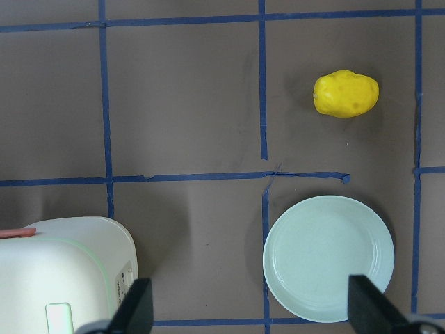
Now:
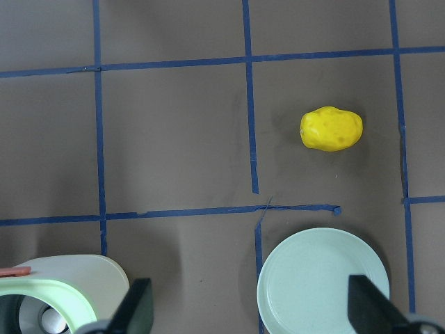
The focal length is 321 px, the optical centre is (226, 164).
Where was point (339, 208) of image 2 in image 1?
[348, 176]
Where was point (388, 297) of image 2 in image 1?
[392, 265]
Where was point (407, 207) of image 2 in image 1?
[417, 177]
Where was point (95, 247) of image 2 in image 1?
[102, 209]
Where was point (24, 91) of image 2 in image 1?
[25, 47]
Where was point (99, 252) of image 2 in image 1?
[106, 214]
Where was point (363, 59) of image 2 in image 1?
[383, 20]
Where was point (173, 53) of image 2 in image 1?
[182, 9]
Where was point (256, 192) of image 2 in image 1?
[265, 158]
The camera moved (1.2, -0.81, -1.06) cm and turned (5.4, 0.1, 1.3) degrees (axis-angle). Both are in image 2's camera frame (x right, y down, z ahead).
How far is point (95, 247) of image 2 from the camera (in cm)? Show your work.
Match in image 1: (102, 209)
Lens distortion: small
With the camera's turn undone = (102, 209) rotated by (-5.4, -0.1, -1.3) degrees = (100, 243)
Shift in x = 100 - 95 = 5 px, too small to triangulate
Estimated depth ≈ 50.9 cm
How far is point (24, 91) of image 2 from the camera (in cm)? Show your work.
Match in image 1: (25, 47)
Lens distortion: small
With the camera's turn undone = (25, 47) rotated by (-5.4, -0.1, -1.3) degrees = (28, 85)
Shift in y = 85 - 91 = -6 px, too small to triangulate
Estimated depth ≈ 51.3 cm
